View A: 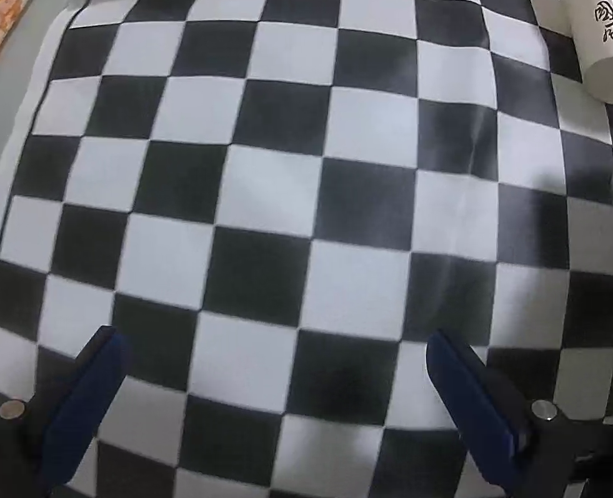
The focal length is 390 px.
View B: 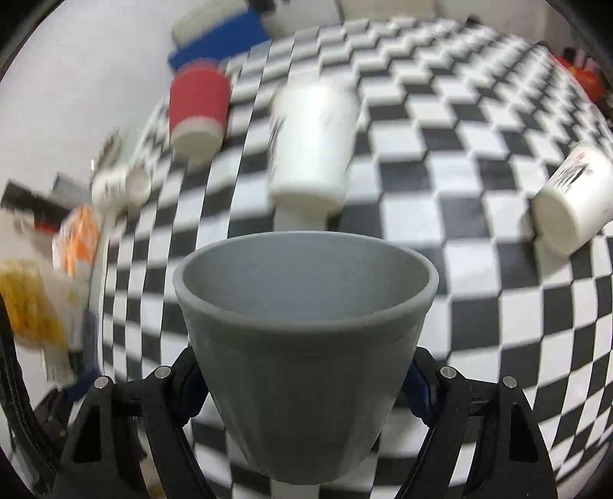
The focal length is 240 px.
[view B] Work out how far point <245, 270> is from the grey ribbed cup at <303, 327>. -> The distance is about 66 mm.
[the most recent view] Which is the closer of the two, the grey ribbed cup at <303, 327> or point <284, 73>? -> The grey ribbed cup at <303, 327> is the nearer one.
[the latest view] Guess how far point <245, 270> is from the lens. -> Point <245, 270> sits about 105 mm away.
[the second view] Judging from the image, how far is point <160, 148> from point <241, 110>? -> About 156 mm apart.
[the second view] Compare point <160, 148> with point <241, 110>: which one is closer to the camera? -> Point <241, 110> is closest.
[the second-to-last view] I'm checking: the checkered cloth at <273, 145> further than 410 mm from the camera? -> Nope.
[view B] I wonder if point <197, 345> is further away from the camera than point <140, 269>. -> Nope.
